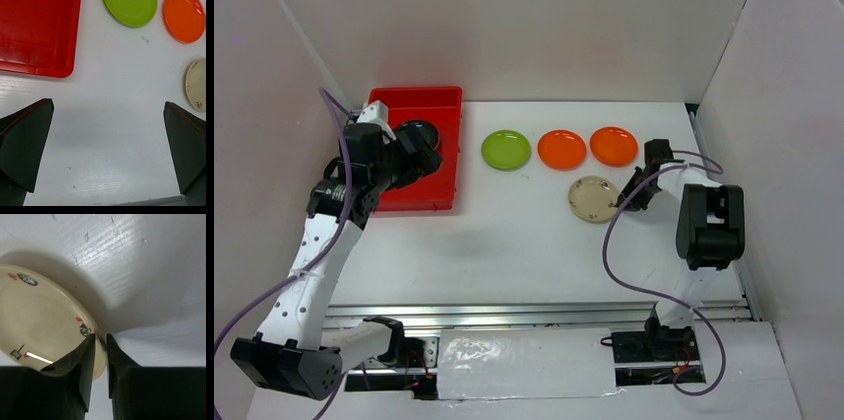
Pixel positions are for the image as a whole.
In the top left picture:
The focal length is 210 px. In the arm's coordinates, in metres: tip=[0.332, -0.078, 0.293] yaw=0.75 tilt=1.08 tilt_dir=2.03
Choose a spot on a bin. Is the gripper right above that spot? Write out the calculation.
Bin: at (10, 17)
Where the gripper would land: (44, 105)
Error right in the picture ≈ -0.070 m
Error up in the picture ≈ 0.160 m
Picture right, in the arm's axes = (cos(yaw), sin(yaw)) = (cos(0.75), sin(0.75)) = (0.732, 0.682)
Picture up, in the arm's axes = (-sin(yaw), cos(yaw)) = (-0.682, 0.732)
Move = error right × picture right + error up × picture up = -0.070 × (0.732, 0.682) + 0.160 × (-0.682, 0.732) = (-0.160, 0.069) m
Target = tip + move = (0.332, -0.078) + (-0.160, 0.069) = (0.172, -0.009) m
Length of the move = √((-0.160)² + 0.069²) = 0.174 m
Lined up (within 0.02 m)? 0.174 ≥ 0.02, so no
